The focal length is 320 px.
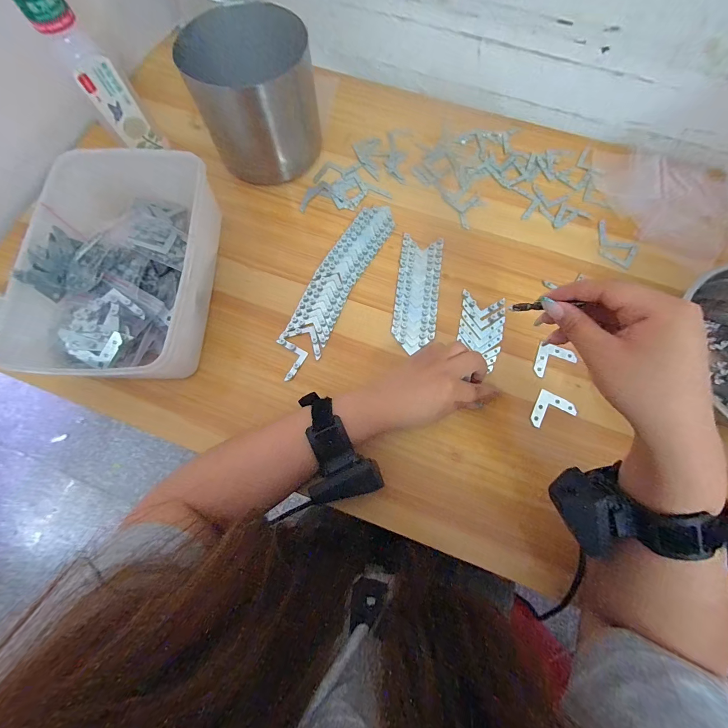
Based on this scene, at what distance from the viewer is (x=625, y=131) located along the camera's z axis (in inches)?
17.84

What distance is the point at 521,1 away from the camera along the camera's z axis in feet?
1.263

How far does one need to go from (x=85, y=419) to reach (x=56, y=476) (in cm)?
20.3

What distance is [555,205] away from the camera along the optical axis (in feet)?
1.442

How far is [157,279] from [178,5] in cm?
50.3

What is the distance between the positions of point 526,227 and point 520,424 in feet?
0.873

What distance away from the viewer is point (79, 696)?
21.8cm

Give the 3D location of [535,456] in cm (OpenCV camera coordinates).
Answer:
(18.6, 10.1, 34.8)

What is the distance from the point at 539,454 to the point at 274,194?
1.559ft

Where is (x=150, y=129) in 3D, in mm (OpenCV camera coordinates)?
(-291, -321, 438)

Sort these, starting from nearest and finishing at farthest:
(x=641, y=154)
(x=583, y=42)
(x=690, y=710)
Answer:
(x=690, y=710), (x=583, y=42), (x=641, y=154)

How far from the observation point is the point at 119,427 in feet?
3.607

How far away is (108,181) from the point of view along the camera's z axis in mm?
378

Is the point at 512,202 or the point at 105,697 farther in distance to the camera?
the point at 512,202

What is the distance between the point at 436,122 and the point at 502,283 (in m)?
0.275

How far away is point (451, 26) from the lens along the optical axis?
427mm

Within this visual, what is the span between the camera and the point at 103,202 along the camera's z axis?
38.2cm

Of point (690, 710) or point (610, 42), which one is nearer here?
point (690, 710)

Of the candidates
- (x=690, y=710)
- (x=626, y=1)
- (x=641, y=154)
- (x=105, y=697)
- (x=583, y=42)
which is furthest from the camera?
(x=641, y=154)

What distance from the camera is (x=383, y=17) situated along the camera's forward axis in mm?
442

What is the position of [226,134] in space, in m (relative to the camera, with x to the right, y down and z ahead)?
(-0.175, -0.293, 0.409)

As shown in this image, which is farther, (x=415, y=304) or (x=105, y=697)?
(x=415, y=304)

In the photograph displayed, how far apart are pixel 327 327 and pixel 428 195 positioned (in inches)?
9.34
